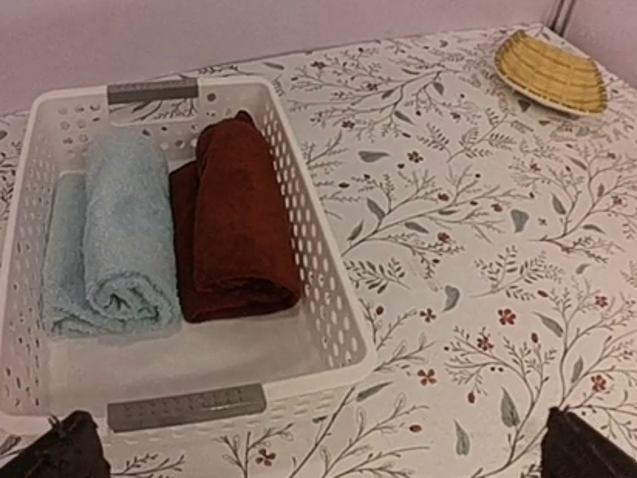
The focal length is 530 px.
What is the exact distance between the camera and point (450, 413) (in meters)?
0.349

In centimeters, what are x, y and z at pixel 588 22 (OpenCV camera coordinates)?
(49.5, -38.3, 81.6)

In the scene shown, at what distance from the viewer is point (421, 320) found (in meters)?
0.400

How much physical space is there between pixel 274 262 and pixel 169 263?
0.244 ft

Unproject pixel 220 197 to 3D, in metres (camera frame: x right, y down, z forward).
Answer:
(-0.072, -0.030, 0.382)

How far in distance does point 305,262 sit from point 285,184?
0.072 metres

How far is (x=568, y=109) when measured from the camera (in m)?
0.597

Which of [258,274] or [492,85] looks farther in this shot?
[492,85]

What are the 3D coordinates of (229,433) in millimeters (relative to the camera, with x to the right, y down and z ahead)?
(-57, 126, 322)

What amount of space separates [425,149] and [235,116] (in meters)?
0.207

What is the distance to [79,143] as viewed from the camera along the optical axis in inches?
17.00

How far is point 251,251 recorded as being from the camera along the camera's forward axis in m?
0.357

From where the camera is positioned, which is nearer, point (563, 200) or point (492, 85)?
point (563, 200)

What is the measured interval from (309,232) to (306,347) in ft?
0.270

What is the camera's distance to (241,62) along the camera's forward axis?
0.618 m

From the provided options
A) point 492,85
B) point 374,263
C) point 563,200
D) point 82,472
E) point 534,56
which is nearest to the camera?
point 82,472

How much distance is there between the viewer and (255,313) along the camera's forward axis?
37.6cm

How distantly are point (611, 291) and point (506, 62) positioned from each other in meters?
0.365

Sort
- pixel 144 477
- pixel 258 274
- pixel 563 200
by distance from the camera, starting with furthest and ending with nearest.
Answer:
pixel 563 200
pixel 258 274
pixel 144 477

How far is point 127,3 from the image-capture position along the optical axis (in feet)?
1.605

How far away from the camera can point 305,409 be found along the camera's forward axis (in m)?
0.325

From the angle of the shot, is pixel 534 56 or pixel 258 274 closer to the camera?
pixel 258 274

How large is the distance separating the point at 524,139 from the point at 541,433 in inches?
14.29
